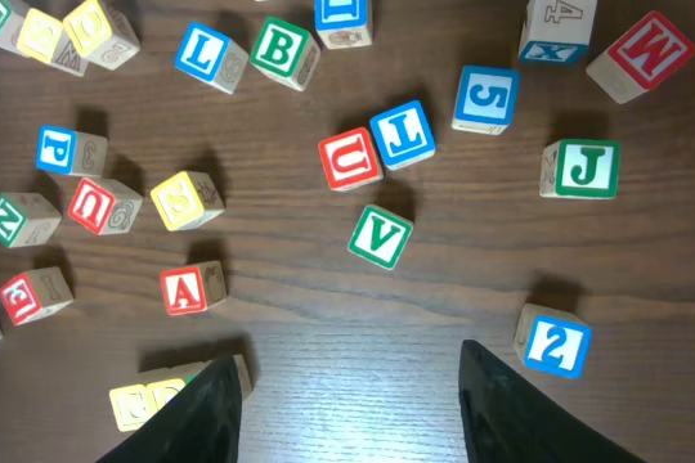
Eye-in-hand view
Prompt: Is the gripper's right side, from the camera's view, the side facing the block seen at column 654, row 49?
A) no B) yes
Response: B)

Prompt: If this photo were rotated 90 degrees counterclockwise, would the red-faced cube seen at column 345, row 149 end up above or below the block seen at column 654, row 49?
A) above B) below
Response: B)

